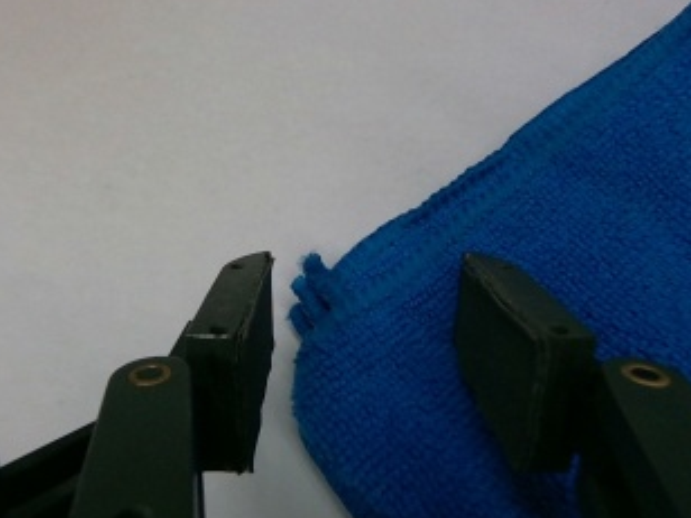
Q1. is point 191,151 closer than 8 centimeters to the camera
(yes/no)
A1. No.

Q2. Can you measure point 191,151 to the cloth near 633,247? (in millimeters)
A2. 115 millimeters.

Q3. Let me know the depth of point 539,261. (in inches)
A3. 3.9 inches.

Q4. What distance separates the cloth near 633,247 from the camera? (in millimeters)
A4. 99 millimeters.

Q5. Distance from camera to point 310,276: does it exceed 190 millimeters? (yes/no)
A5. No.

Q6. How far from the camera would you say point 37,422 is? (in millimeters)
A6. 110 millimeters.

